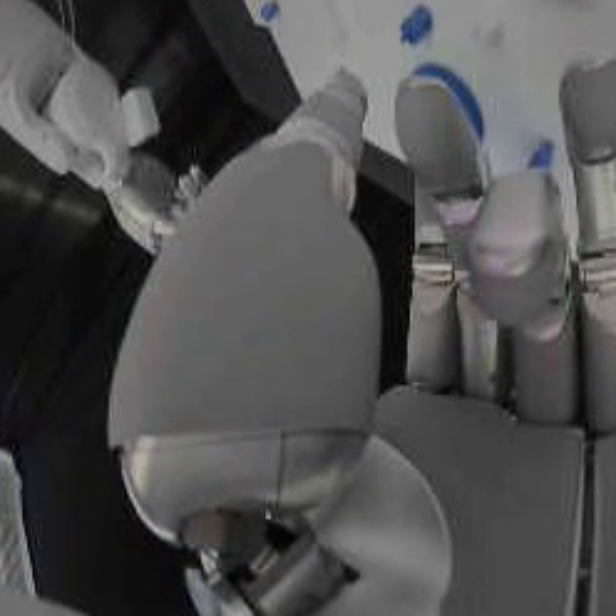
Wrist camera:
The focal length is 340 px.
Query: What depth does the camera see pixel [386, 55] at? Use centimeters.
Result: Roughly 19.5cm.
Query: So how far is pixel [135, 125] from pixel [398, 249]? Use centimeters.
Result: That's roughly 57.7cm.
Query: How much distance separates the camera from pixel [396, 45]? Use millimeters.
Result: Maybe 179mm.
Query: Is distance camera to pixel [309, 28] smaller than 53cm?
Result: yes
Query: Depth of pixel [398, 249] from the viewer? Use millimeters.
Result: Its depth is about 741mm.
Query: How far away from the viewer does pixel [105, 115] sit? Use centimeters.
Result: I'd say 31.0cm.
